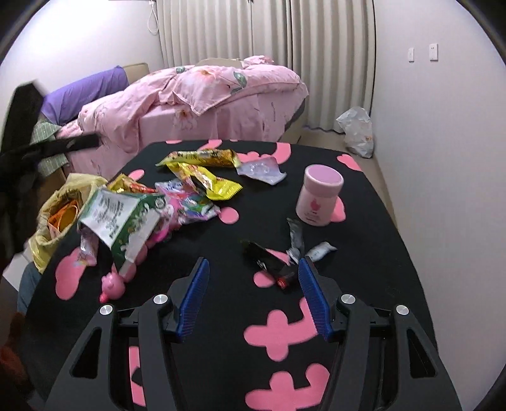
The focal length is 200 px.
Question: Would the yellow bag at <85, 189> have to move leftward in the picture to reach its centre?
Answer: No

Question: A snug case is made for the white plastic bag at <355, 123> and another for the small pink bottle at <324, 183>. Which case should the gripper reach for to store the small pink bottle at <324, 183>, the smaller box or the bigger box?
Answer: The smaller box

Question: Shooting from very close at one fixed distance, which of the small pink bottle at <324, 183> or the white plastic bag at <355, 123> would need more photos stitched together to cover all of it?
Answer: The white plastic bag

